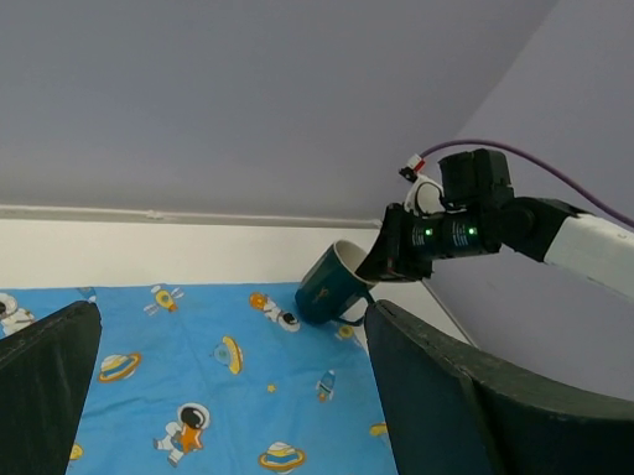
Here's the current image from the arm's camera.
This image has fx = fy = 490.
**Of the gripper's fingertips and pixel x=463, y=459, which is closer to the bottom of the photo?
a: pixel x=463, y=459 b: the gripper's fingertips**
a

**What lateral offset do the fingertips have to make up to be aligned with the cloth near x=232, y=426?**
left: 1.5 cm

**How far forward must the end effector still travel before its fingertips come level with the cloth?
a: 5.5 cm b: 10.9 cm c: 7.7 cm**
b

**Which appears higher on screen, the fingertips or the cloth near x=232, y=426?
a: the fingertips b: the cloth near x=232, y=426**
a

